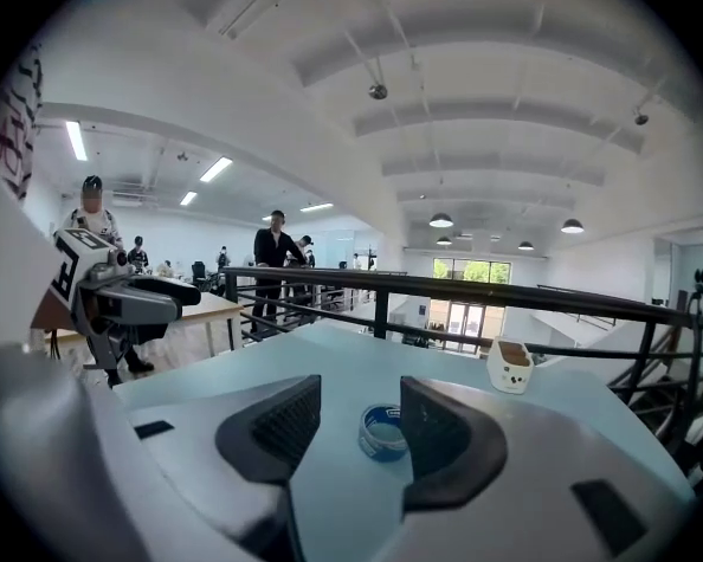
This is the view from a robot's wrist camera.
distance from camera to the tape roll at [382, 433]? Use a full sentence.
The tape roll at [382, 433] lies at roughly 25 centimeters from the camera.
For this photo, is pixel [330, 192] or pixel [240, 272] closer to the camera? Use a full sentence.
For pixel [330, 192] versus pixel [240, 272], closer to the camera is pixel [240, 272].
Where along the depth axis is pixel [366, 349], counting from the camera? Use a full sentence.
The camera depth at pixel [366, 349] is 62 centimeters.
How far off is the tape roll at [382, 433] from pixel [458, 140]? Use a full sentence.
The real-world distance between pixel [458, 140] and the tape roll at [382, 433] is approximately 466 centimeters.
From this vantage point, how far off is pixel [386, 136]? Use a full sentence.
Pixel [386, 136] is at a depth of 314 centimeters.
